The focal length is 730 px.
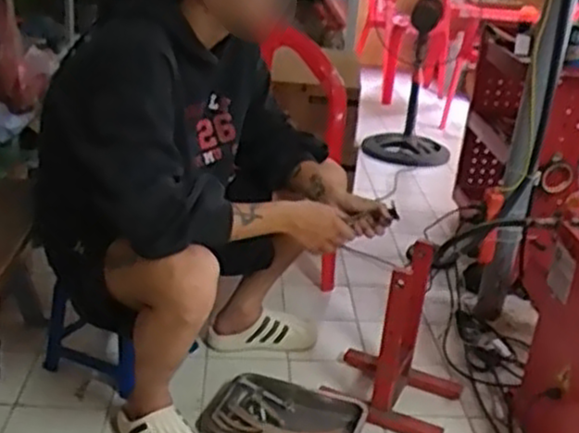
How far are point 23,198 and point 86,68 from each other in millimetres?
352

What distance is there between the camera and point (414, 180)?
2.747 m

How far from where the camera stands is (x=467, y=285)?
2043 millimetres

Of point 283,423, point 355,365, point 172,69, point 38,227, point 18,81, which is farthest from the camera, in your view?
point 18,81

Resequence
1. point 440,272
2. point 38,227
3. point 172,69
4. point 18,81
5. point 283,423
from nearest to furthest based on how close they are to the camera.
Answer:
point 172,69
point 38,227
point 283,423
point 440,272
point 18,81

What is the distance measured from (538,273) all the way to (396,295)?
32.2cm

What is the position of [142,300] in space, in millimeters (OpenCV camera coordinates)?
(-234, 133, 1165)

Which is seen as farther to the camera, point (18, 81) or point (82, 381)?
point (18, 81)

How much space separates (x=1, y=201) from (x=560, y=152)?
1.305 meters

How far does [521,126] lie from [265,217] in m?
0.783

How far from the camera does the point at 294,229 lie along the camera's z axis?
121.5cm

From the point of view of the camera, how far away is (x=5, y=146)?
7.413 ft

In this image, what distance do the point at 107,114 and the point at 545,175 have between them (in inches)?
43.86

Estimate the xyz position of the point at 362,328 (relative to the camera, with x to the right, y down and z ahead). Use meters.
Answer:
(0.195, 0.299, 1.938)

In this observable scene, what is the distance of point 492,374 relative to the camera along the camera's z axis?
172.8cm

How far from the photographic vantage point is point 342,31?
2574 mm

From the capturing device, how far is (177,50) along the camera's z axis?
48.68 inches

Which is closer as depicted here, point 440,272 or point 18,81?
point 440,272

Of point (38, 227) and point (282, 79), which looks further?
point (282, 79)

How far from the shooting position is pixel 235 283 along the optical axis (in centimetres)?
173.8

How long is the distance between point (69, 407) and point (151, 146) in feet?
2.083

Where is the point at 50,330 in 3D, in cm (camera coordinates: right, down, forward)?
(-53.7, 25.7, 165.3)

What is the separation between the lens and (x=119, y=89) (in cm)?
121.7
